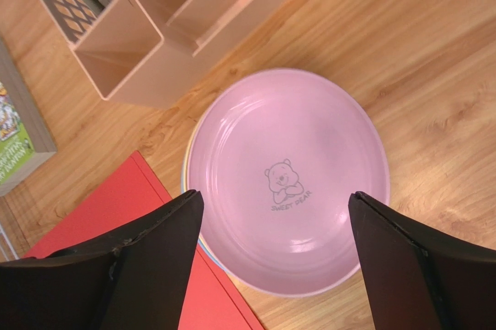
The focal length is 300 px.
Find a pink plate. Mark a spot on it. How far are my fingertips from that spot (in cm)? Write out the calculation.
Where the fingertips would meet: pixel (272, 198), depth ~ 14.9 cm
Pink plate: pixel (288, 178), depth ~ 30.8 cm
Forward = object depth - fingertip depth = 30.8 - 14.9 = 15.9 cm
Right of the fingertips ~ 1.5 cm
Down from the fingertips ~ -0.2 cm
Straight-line distance = sqrt(forward**2 + right**2 + down**2) = sqrt(15.9**2 + 1.5**2 + (-0.2)**2) = 16.0 cm
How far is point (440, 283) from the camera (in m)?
0.066
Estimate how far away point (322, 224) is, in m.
0.300
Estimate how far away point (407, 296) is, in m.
0.083
